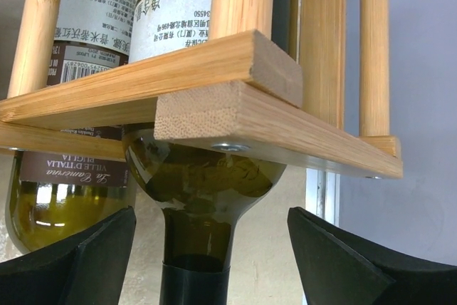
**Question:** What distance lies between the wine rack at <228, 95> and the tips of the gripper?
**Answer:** 10.7 centimetres

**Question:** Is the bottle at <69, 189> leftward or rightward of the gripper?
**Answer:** left

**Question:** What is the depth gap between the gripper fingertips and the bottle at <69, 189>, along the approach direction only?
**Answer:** 2.1 centimetres

